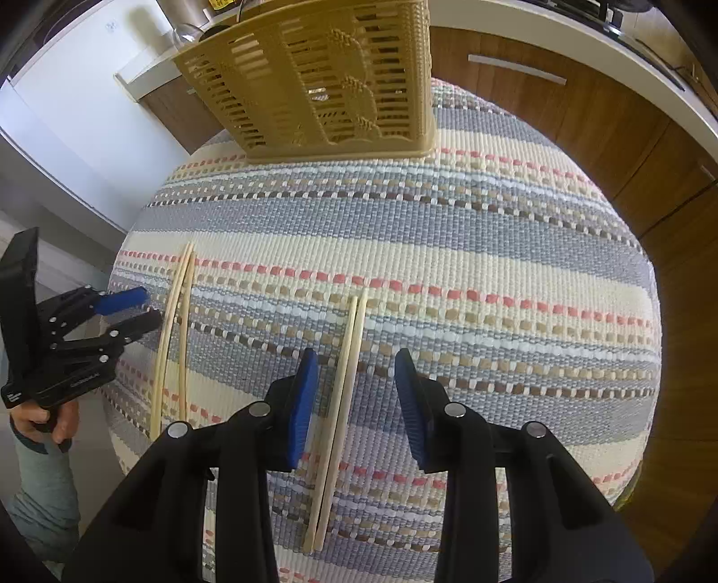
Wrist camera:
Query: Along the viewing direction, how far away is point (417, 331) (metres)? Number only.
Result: 0.170
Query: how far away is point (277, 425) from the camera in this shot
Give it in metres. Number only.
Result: 0.072
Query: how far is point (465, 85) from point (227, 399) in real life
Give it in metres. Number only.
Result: 0.466
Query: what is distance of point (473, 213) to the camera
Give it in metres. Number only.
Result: 0.184
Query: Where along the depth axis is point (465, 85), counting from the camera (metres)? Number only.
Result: 0.289
